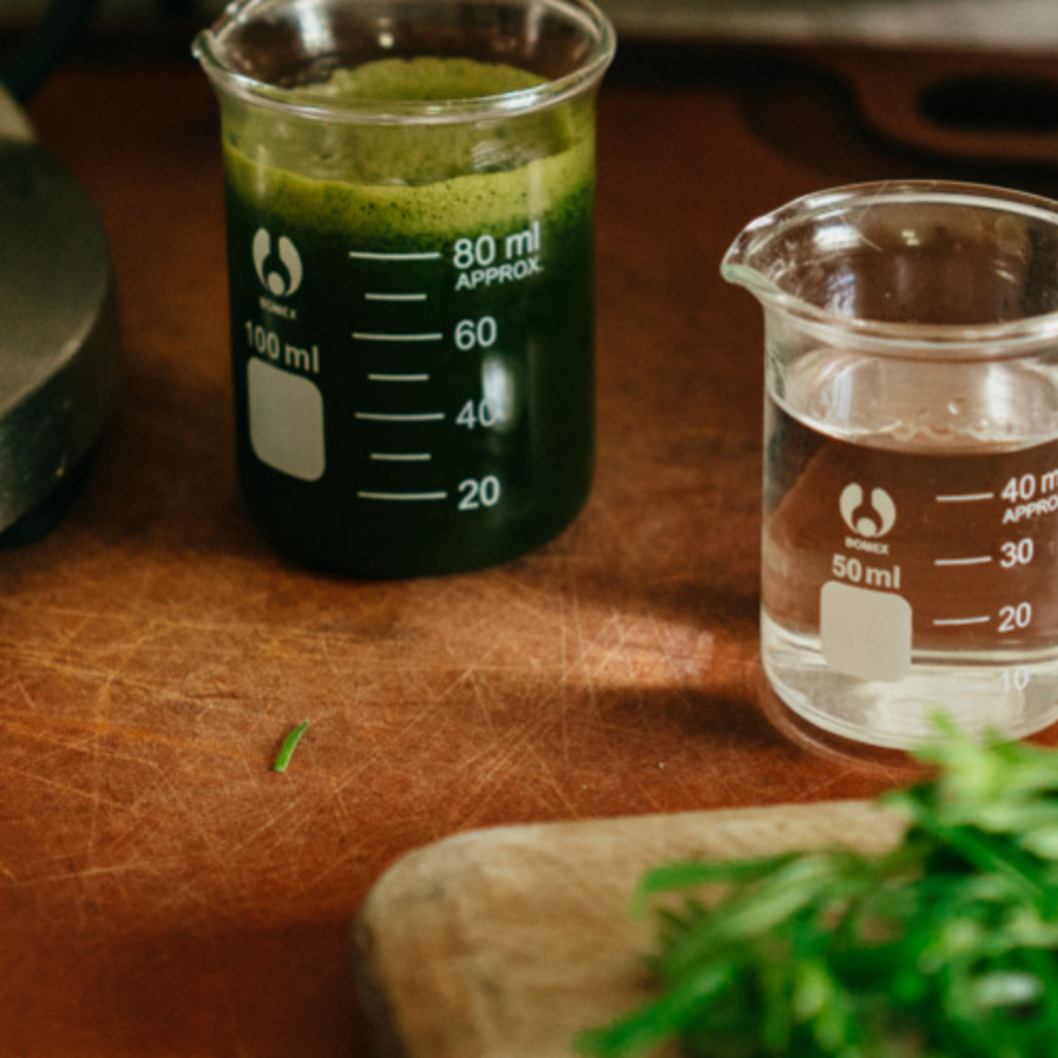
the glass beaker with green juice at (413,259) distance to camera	42.2 centimetres.
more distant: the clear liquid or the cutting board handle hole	The cutting board handle hole.
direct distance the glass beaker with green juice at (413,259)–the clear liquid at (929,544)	7.1 centimetres.
